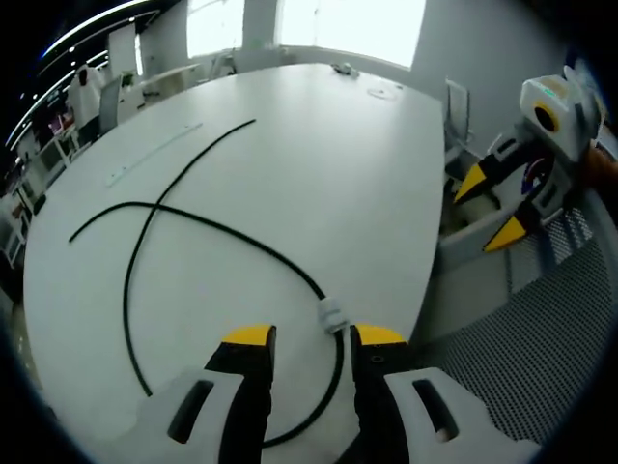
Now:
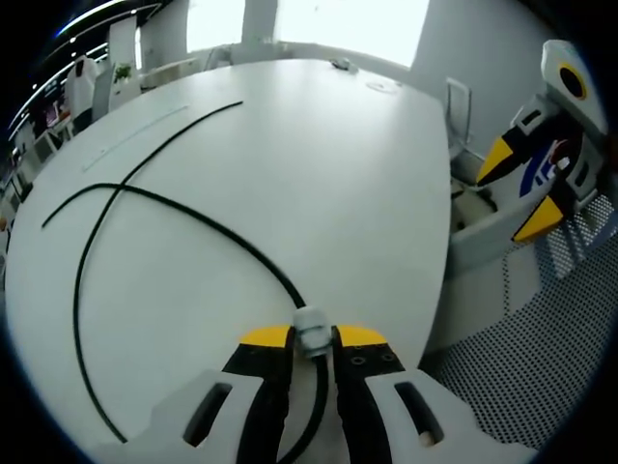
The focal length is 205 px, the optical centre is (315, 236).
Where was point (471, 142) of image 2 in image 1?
[471, 142]
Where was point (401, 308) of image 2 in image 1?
[393, 299]
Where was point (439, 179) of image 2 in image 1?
[433, 185]
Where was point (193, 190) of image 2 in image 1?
[223, 208]
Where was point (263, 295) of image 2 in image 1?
[288, 290]
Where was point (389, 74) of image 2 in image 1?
[390, 76]
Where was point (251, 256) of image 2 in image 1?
[278, 261]
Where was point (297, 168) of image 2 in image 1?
[309, 186]
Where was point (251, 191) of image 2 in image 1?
[272, 208]
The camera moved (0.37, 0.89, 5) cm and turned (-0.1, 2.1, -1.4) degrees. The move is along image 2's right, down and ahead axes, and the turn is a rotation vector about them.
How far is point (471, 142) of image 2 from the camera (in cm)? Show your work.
Same point in image 1: (471, 142)
Lens distortion: too large to triangulate
Depth ≈ 83.2 cm
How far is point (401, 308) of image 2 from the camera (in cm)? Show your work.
Same point in image 1: (393, 299)
Lens distortion: too large to triangulate
Depth ≈ 14.2 cm
